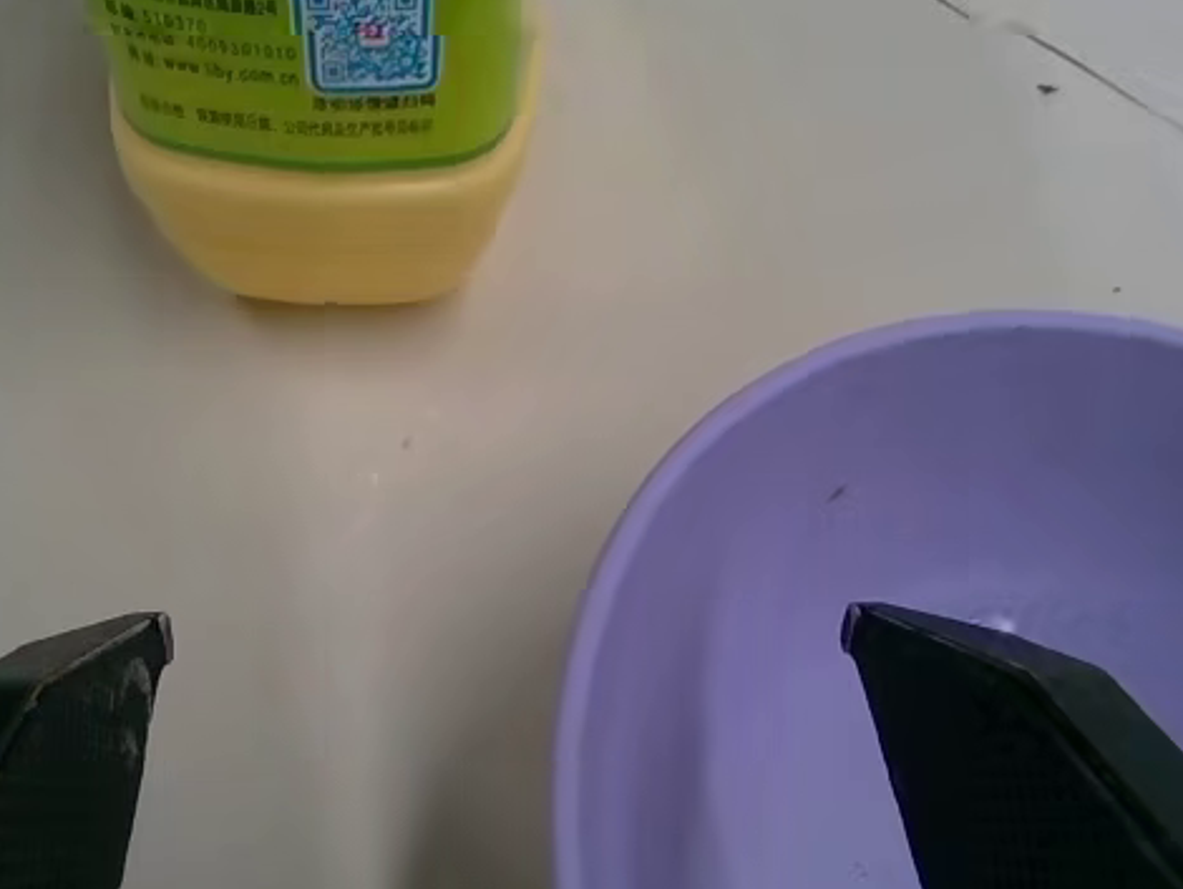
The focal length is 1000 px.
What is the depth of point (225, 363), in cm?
17.0
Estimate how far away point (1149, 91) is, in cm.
22.9
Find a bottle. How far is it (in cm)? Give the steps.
Position in the image: (320, 112)
Opposite edges: (114, 129), (527, 129)
Apparent span = 527 - 114 = 413 px
True span ≈ 5.9 cm
Depth = focal length × true span / apparent span = 1000 × 5.9 / 413 = 14.3 cm
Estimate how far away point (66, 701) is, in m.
0.078
